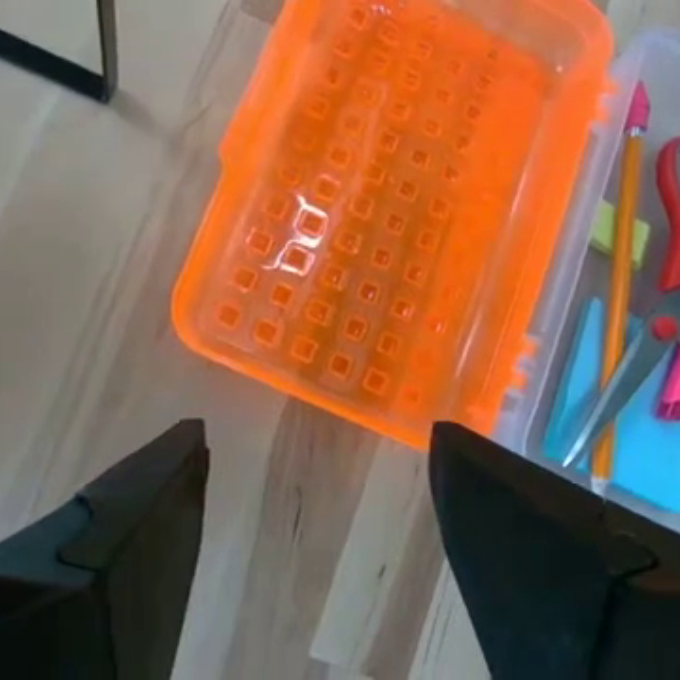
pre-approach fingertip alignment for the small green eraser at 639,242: right: 16cm; up: 0cm
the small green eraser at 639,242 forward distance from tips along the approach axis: 19cm
